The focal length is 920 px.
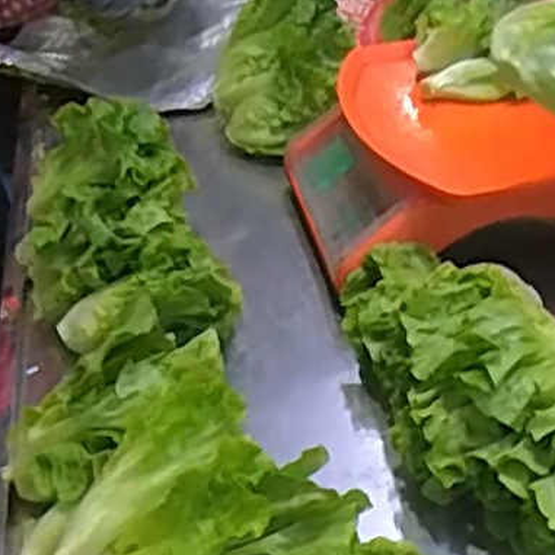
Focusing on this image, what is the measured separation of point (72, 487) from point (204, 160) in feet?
1.948

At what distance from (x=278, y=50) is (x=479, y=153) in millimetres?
304

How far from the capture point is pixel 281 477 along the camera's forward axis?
20.04 inches

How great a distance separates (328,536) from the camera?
0.504 meters

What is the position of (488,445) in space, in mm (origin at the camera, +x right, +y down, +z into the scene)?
(138, 109, 587)

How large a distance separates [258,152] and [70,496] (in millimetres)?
557

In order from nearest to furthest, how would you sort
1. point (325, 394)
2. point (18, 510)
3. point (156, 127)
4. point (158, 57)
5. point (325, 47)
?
point (18, 510) < point (325, 394) < point (156, 127) < point (325, 47) < point (158, 57)

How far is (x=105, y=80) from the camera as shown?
4.253ft

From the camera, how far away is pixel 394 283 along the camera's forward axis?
0.761 m

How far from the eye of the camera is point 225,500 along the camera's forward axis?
514 mm

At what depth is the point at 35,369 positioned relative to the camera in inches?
32.17

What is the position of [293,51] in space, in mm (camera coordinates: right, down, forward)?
(19, -249, 1028)

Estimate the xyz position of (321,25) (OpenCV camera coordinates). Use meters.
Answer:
(0.051, -0.287, 1.059)

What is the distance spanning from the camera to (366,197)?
846 mm

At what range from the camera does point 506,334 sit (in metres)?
0.609

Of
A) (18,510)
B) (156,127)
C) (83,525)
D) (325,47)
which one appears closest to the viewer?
(83,525)

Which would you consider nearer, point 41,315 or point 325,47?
point 41,315

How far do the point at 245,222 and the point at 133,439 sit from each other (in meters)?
0.410

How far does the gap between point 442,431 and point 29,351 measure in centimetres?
39.6

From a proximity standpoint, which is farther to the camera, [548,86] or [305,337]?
[305,337]

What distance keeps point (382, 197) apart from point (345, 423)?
20.4 centimetres

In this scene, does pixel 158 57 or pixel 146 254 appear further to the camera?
pixel 158 57

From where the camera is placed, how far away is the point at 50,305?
2.663 ft
